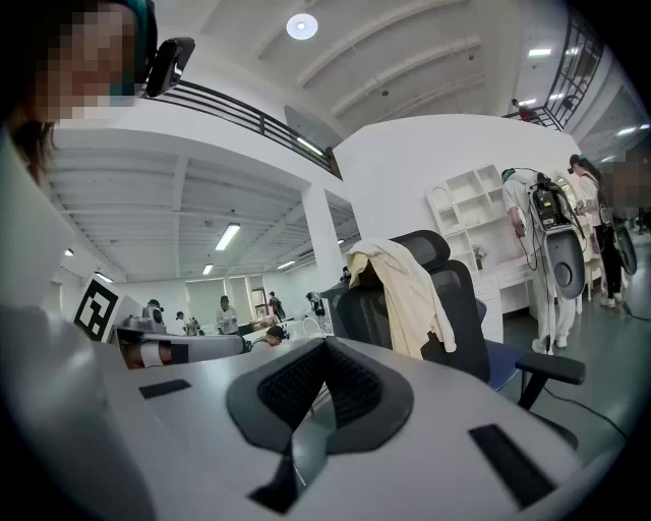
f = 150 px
Operator: Locate a cream fabric garment with one point. If it isn't there, say missing.
Robot: (407, 291)
Operator: How much is the distance from the surface at (272, 281) to the surface at (271, 198)? Roughly is fine.
Robot: about 11 ft
